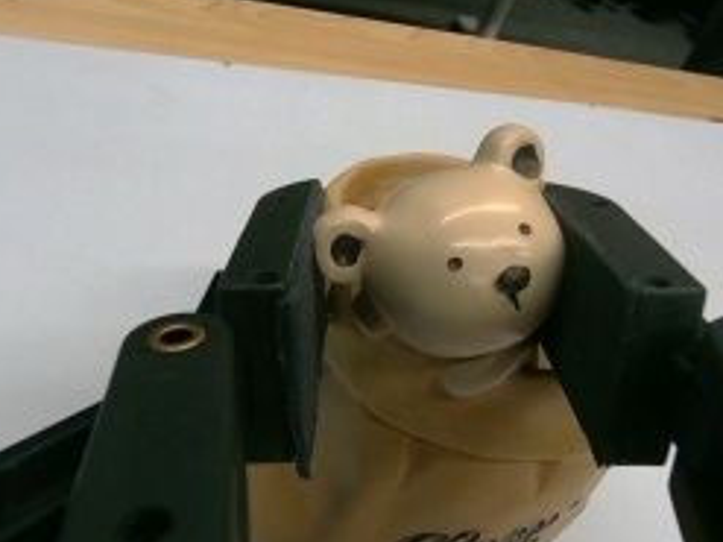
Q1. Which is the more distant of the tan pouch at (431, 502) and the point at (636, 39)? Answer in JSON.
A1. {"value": "point at (636, 39)"}

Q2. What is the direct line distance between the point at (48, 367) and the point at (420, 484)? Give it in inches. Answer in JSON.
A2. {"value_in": 4.6}

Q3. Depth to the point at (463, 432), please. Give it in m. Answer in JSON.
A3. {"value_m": 0.094}

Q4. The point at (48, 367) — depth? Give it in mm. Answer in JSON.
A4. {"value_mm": 170}

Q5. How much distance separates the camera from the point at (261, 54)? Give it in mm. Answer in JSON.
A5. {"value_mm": 332}

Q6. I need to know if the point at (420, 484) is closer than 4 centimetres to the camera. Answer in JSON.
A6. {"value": false}

